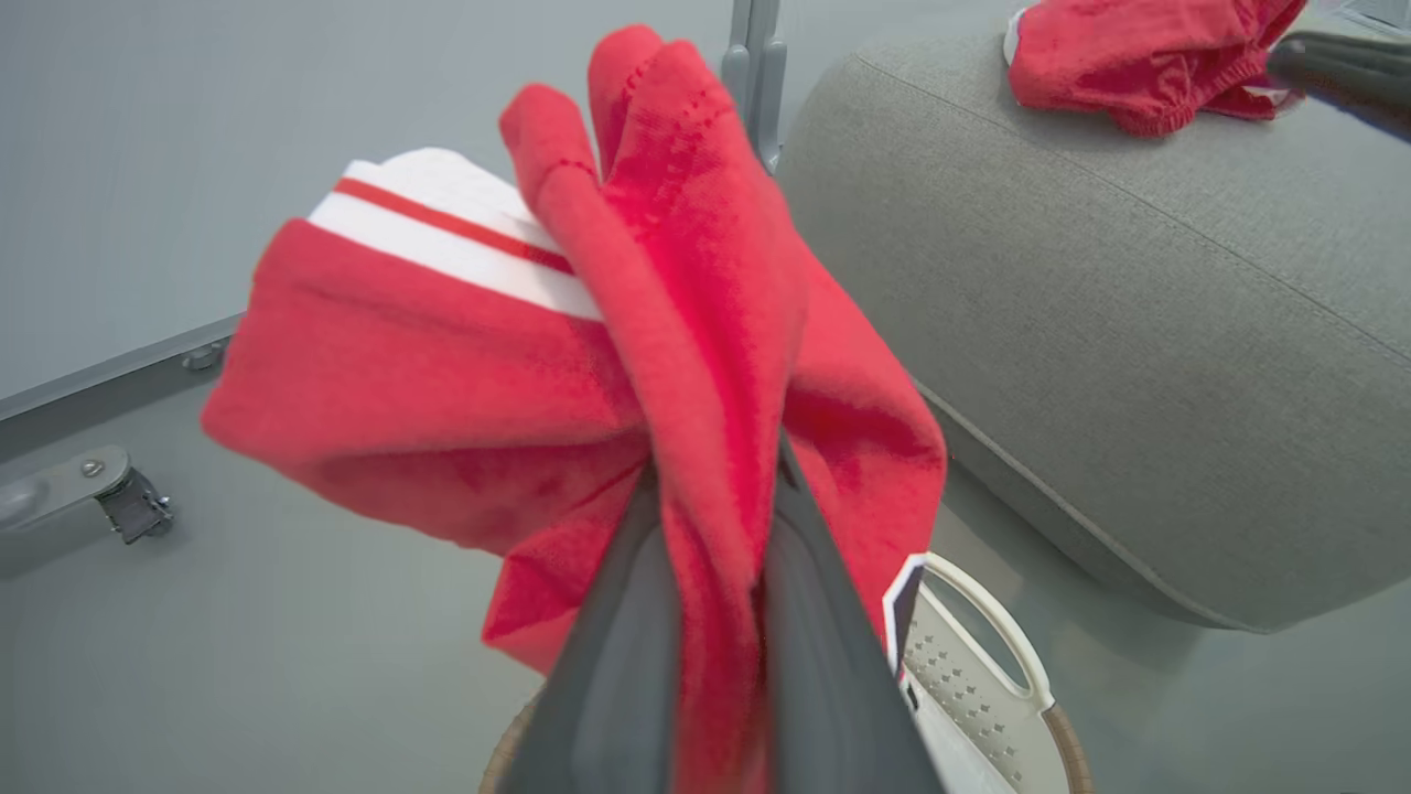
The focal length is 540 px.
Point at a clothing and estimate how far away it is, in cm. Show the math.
Pixel: (1139, 58)
Edges: (1010, 68), (1263, 68)
Size in pixels = 1263 - 1010 = 253 px
True size: about 15.8 cm
Depth = focal length * true size / size in pixels = 540 * 15.8 / 253 = 33.7 cm
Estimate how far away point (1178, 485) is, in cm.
35.3
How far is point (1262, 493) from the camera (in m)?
0.319
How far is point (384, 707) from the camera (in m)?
0.392
